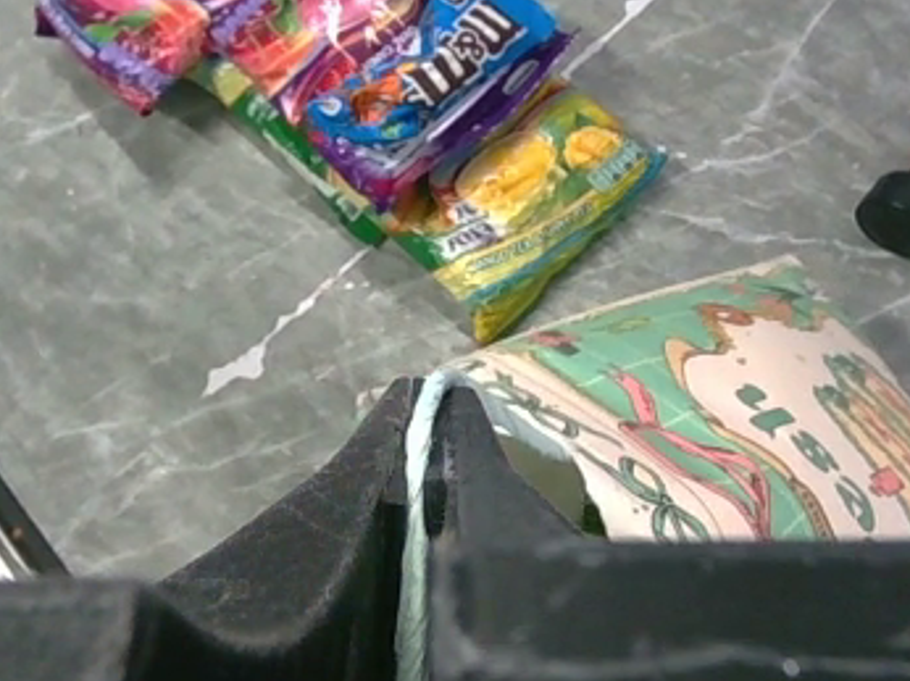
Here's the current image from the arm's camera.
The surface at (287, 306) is 0 millimetres above the table.
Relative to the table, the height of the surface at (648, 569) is 444 millimetres.
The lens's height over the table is 486 millimetres.
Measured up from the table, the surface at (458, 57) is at 81 millimetres.
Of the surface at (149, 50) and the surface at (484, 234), the surface at (149, 50) is higher.
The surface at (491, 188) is 37 millimetres above the table.
